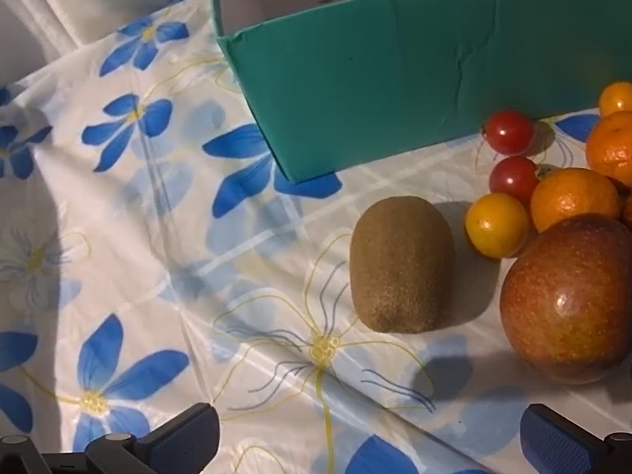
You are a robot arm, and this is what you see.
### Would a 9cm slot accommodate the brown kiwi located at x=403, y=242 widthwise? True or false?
True

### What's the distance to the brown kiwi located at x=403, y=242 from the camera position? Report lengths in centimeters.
19.8cm

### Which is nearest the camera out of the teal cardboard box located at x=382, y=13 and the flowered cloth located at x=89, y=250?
The teal cardboard box

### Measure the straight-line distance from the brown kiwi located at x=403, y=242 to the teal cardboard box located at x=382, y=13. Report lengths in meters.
0.100m

